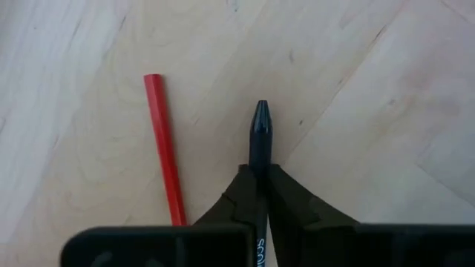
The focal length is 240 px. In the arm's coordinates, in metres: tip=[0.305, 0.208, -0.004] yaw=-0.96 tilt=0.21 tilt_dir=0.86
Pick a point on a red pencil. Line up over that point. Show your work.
Red pencil: at (165, 148)
Going straight down, the gripper lands at: (261, 174)
Gap right in the image ≈ -0.043 m
Gap up in the image ≈ 0.013 m
Image right, in the arm's axes = (cos(yaw), sin(yaw)) = (cos(-0.96), sin(-0.96)) = (0.574, -0.819)
Image up, in the arm's axes = (-sin(yaw), cos(yaw)) = (0.819, 0.574)
Move = gap right · image right + gap up · image up = -0.043 · (0.574, -0.819) + 0.013 · (0.819, 0.574) = (-0.014, 0.043) m
New position = tip + move = (0.305, 0.208) + (-0.014, 0.043) = (0.291, 0.251) m
Length of the move = √((-0.014)² + 0.043²) = 0.045 m
Lined up to begin with (within 0.02 m)? 0.045 ≥ 0.02, so no
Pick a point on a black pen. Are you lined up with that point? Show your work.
Black pen: at (259, 133)
Going straight down, the gripper lands at: (261, 174)
Gap right in the image ≈ -0.001 m
Gap up in the image ≈ 0.021 m
Image right, in the arm's axes = (cos(yaw), sin(yaw)) = (cos(-0.96), sin(-0.96)) = (0.574, -0.819)
Image up, in the arm's axes = (-sin(yaw), cos(yaw)) = (0.819, 0.574)
Move = gap right · image right + gap up · image up = -0.001 · (0.574, -0.819) + 0.021 · (0.819, 0.574) = (0.017, 0.013) m
New position = tip + move = (0.305, 0.208) + (0.017, 0.013) = (0.322, 0.221) m
Length of the move = √(0.017² + 0.013²) = 0.021 m
Lined up (within 0.02 m)? 0.021 ≥ 0.02, so no
